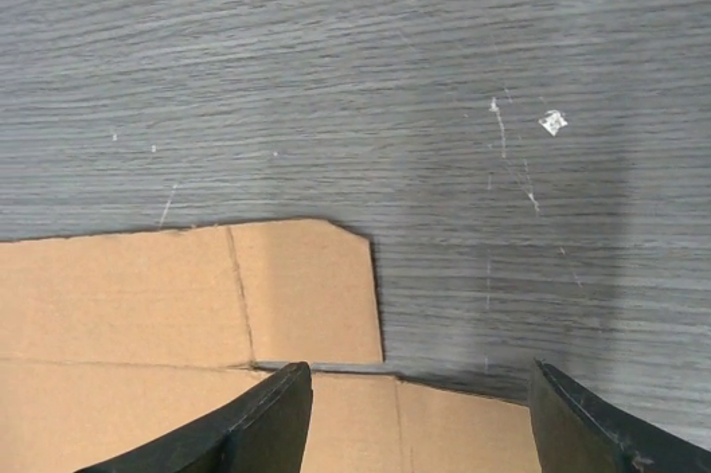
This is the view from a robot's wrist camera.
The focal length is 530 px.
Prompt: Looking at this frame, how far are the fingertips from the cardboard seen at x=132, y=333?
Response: approximately 0.155 m

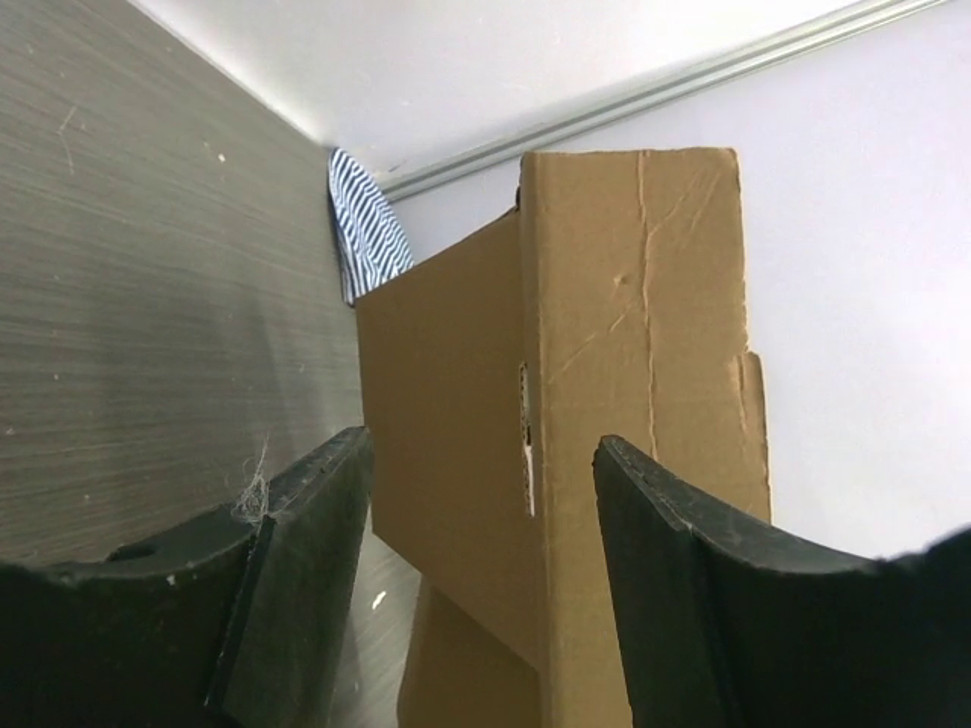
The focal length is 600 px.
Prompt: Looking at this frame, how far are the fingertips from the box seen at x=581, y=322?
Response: approximately 0.044 m

